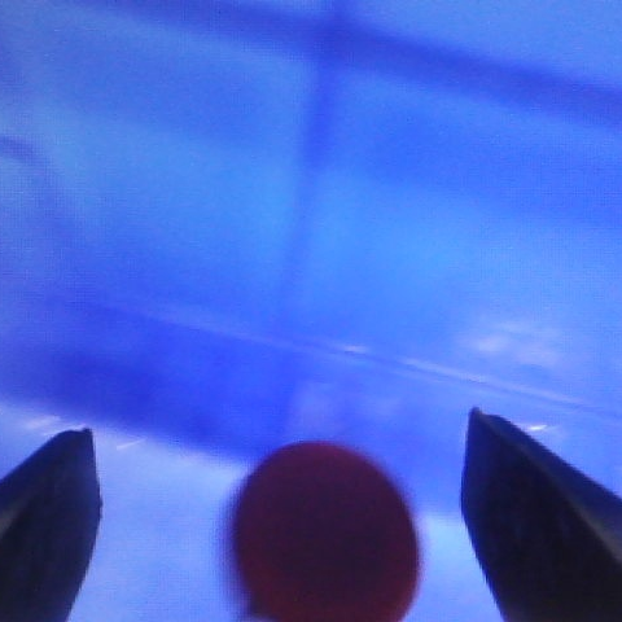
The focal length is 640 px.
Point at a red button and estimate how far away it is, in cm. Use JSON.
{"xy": [327, 531], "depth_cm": 12.2}
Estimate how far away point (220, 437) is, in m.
0.205
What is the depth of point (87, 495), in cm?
10.9
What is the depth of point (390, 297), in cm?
17.7
